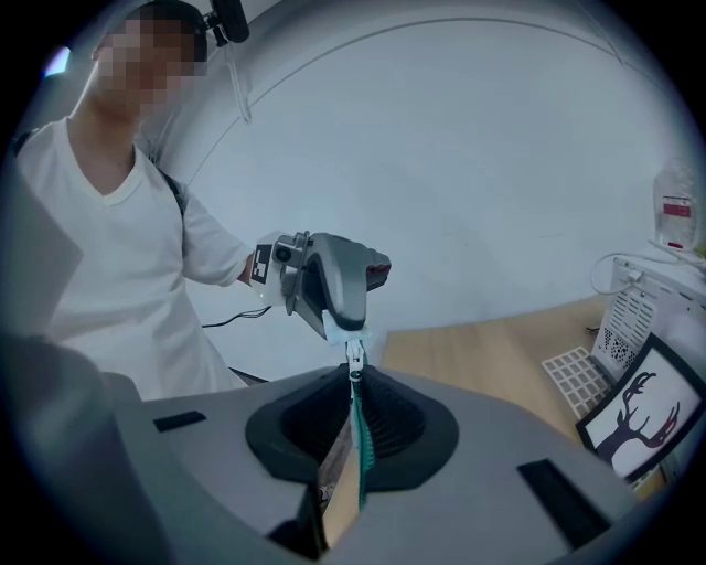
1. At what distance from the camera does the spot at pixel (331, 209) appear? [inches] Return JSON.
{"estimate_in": 26.7}
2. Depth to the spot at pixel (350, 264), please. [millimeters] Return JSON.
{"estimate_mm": 133}
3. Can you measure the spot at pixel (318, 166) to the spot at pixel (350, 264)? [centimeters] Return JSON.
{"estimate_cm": 72.6}
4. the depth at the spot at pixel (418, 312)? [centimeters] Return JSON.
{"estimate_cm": 69.0}
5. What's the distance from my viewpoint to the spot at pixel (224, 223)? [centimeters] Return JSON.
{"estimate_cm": 87.9}
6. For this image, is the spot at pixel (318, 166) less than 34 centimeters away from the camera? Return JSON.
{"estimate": false}
